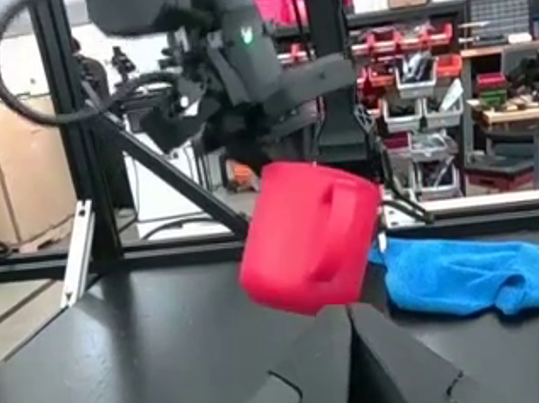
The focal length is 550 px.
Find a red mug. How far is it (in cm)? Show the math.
Position in the image: (317, 204)
Endpoints: (293, 310), (325, 167)
Span in the image = √((325 − 293)² + (310 − 167)²) = 147 px
True span ≈ 9.3 cm
Distance from the camera = focal length × true span ÷ span in the image = 550 × 9.3 ÷ 147 = 34.8 cm
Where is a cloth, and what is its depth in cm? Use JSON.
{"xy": [453, 278], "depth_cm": 57.0}
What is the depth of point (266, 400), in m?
0.066
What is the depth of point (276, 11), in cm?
244.1
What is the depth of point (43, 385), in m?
0.514
